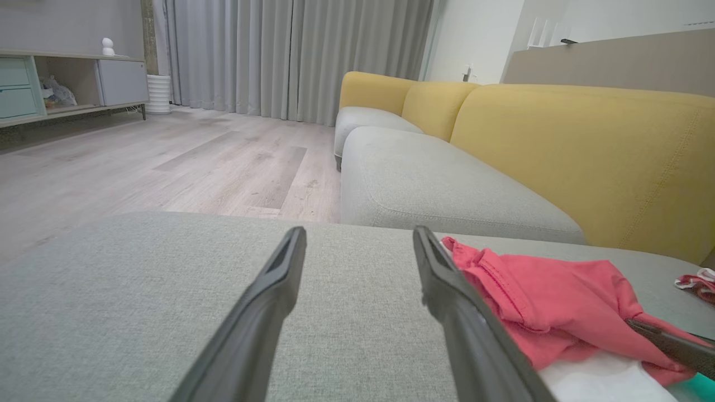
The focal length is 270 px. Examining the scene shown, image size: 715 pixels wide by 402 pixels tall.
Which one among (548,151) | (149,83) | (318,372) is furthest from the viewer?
(149,83)

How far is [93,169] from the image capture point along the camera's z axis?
1.28 m

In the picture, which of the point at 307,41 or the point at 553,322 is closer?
the point at 553,322

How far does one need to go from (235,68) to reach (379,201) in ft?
11.08

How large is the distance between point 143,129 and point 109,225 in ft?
7.53

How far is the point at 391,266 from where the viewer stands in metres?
0.31

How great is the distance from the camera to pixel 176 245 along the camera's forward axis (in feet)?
0.96

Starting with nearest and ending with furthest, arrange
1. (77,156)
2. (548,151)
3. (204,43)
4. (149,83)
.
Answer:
(548,151) → (77,156) → (149,83) → (204,43)

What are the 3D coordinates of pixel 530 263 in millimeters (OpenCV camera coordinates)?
(165, 49, 256)

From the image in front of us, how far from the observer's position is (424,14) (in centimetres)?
306.7

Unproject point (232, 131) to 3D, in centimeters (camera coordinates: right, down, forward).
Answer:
(-111.0, -72.7, 241.9)

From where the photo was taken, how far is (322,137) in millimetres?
2722

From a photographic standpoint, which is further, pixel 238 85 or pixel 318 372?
pixel 238 85

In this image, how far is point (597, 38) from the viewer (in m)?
1.30

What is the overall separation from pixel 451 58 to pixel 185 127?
240.3cm

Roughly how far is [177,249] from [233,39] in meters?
3.60

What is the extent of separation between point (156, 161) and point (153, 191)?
0.44 m

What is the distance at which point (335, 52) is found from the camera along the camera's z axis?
10.374ft

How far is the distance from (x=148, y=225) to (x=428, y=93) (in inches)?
80.11

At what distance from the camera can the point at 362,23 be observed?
3.06 meters

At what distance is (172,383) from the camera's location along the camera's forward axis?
161mm

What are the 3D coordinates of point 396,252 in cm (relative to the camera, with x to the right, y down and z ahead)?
(4.9, 4.9, 33.7)

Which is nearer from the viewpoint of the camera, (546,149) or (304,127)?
(546,149)
